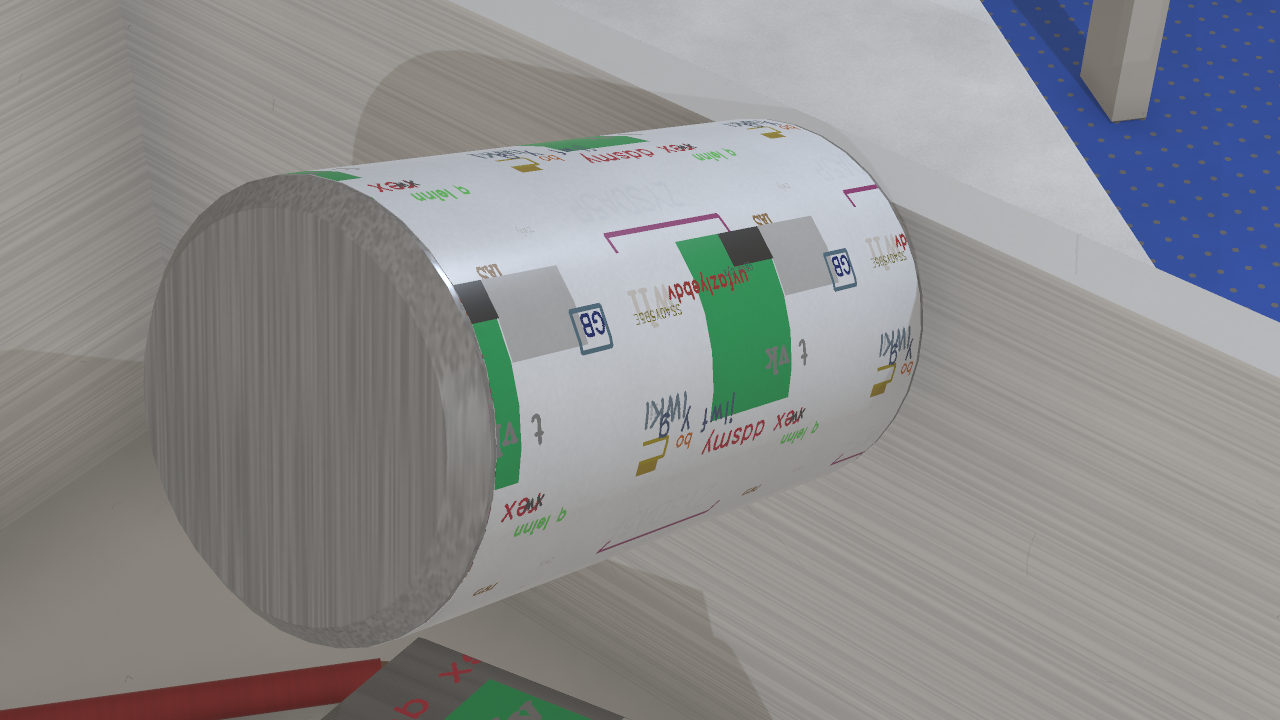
Am I right that the can is wider than 10 centimetres? Yes or no? No
depth of the can
(Unit: centimeters) About 27.6 centimetres
